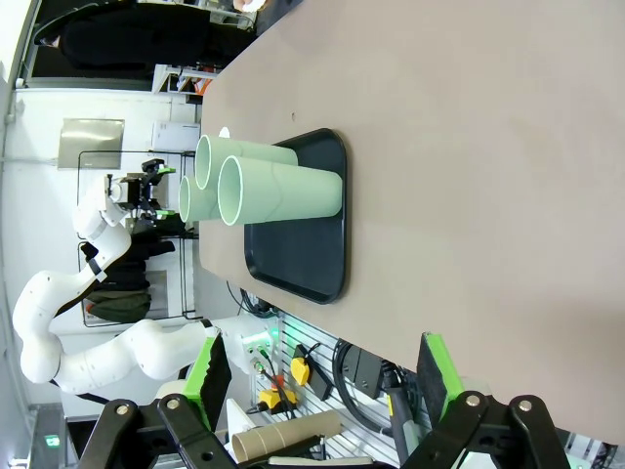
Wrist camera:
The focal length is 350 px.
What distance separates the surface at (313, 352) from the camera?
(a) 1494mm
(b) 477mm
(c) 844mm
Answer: c
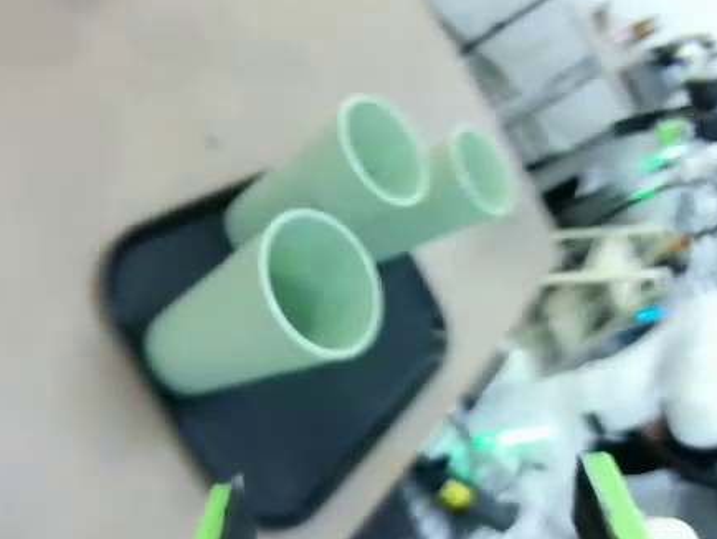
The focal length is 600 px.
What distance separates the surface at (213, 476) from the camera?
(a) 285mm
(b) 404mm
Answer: b
